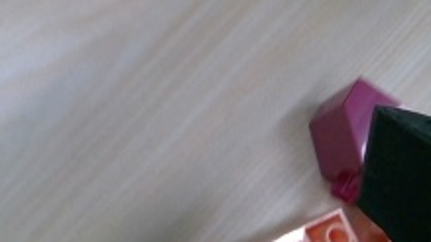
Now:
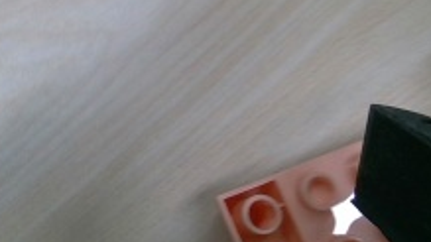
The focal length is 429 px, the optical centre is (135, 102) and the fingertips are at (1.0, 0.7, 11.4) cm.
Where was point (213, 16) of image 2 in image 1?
[112, 101]
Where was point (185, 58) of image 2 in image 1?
[91, 138]
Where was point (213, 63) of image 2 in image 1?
[113, 141]
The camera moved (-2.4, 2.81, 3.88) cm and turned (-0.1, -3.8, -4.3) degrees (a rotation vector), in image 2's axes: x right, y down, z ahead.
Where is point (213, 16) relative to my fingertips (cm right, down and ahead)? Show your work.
Match in image 1: (112, 101)
Lens distortion: small
Without the rotation = (112, 101) rotated by (0.1, 3.8, 4.3) degrees = (141, 100)
Shift in y = 100 - 16 = 84 px
Pixels from centre = 100 - 102 = -2 px
Depth = (focal length · move down - pixels from centre · move ahead) / shift = (429 · 2.81 - (-2) · 3.88) / 84 = (1205.49 - (-7.76)) / 84 = 1213.25 / 84 = 14.4 cm
Right of the camera = (x - centre x) · depth / focal length = (213 - 135) · 14.4 / 429 = 2.6 cm
Down from the camera = (y - centre y) · depth / focal length = (16 - 102) · 14.4 / 429 = -2.9 cm
From the fingertips = (right, down, depth) - fingertips = (2.6, -2.9, 14.4) - (1.0, 0.7, 11.4) = (1.6, -3.6, 3.0) cm
If I closed now, would that point be between the fingertips? no
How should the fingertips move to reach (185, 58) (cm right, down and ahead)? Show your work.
Match in image 1: (91, 138)
Lens distortion: small
Without the rotation = (91, 138) rotated by (0.1, 3.8, 4.3) degrees = (117, 135)
Shift in y = 135 - 58 = 77 px
Pixels from centre = 135 - 102 = 33 px
Depth = (focal length · move down - pixels from centre · move ahead) / shift = (429 · 2.81 - 33 · 3.88) / 77 = (1205.49 - 128.04) / 77 = 1077.45 / 77 = 14.0 cm
Right of the camera = (x - centre x) · depth / focal length = (185 - 135) · 14.0 / 429 = 1.6 cm
Down from the camera = (y - centre y) · depth / focal length = (58 - 102) · 14.0 / 429 = -1.4 cm
From the fingertips = (right, down, depth) - fingertips = (1.6, -1.4, 14.0) - (1.0, 0.7, 11.4) = (0.6, -2.1, 2.6) cm
If I closed now, would that point be between the fingertips? no
